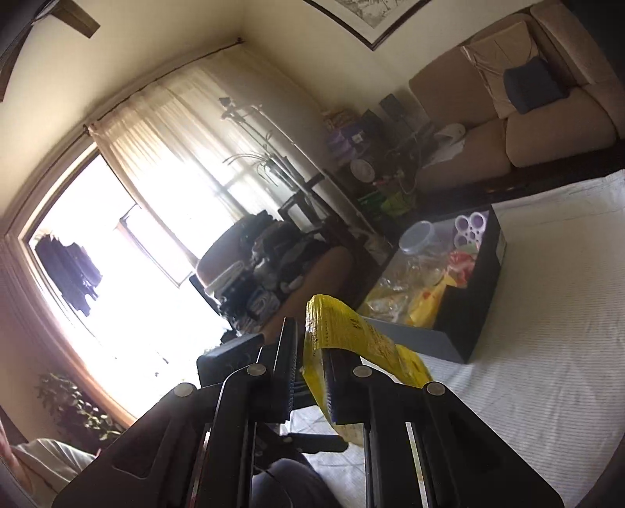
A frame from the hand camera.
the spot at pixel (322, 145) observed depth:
2.03 metres
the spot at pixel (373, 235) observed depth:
1.57 metres
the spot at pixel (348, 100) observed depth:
1.86 metres
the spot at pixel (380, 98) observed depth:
1.65 metres
